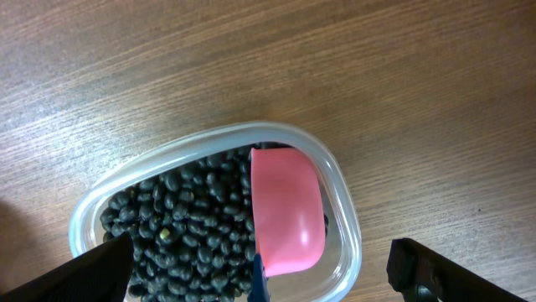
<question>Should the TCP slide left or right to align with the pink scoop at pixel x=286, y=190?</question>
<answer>Confirmed: right.</answer>
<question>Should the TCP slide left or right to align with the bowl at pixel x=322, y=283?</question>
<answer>Confirmed: right.</answer>
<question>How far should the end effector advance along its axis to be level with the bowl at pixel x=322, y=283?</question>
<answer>1.7 in in the pointing direction.</answer>
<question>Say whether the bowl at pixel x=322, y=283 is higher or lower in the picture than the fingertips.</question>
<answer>In the picture, the bowl at pixel x=322, y=283 appears lower than the fingertips.</answer>
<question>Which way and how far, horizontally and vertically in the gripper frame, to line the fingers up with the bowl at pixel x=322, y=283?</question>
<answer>The gripper should go 1.3 in right and 2.7 in down.</answer>
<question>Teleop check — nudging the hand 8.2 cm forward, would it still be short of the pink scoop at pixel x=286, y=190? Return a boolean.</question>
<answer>false</answer>
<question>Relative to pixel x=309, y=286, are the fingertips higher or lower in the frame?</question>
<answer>In the frame, the fingertips appear higher than pixel x=309, y=286.</answer>
